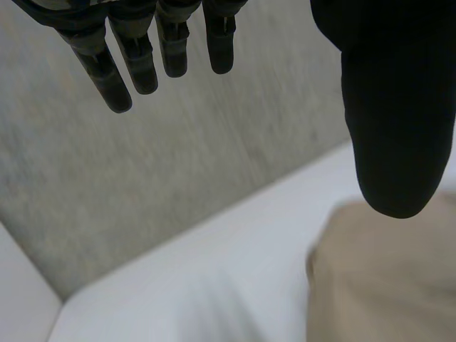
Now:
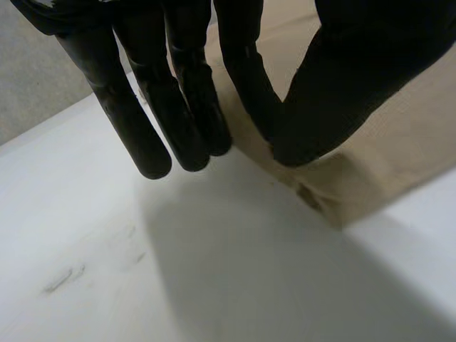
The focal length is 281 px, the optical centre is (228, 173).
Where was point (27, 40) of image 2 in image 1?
[125, 203]
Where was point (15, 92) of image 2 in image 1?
[106, 243]
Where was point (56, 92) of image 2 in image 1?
[138, 241]
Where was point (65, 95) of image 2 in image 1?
[144, 243]
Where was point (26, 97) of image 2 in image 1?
[114, 246]
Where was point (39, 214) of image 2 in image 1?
out of view
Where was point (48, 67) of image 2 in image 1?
[135, 222]
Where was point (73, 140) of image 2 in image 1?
[158, 305]
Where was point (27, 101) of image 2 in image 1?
[114, 249]
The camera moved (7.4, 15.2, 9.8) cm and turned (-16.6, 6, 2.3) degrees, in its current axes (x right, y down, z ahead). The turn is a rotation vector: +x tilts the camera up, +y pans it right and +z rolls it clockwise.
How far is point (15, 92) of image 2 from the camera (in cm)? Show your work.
Match in image 1: (106, 243)
Lens distortion: small
Corrected for the turn = (106, 243) rotated by (16.6, -6, -2.3) degrees = (75, 167)
Shift in y = 167 - 92 = 75 px
Pixels from centre = 167 - 173 = -6 px
Depth = (focal length * move down - pixels from centre * move ahead) / shift = (281 * 15.2 - (-6) * 9.8) / 75 = (4271.2 - (-58.8)) / 75 = 4330 / 75 = 57.7 cm
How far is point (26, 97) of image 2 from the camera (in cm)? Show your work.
Match in image 1: (114, 246)
Lens distortion: small
Corrected for the turn = (114, 246) rotated by (16.6, -6, -2.3) degrees = (84, 170)
Shift in y = 170 - 97 = 73 px
Pixels from centre = 170 - 173 = -3 px
Depth = (focal length * move down - pixels from centre * move ahead) / shift = (281 * 15.2 - (-3) * 9.8) / 73 = (4271.2 - (-29.4)) / 73 = 4300.6 / 73 = 58.9 cm
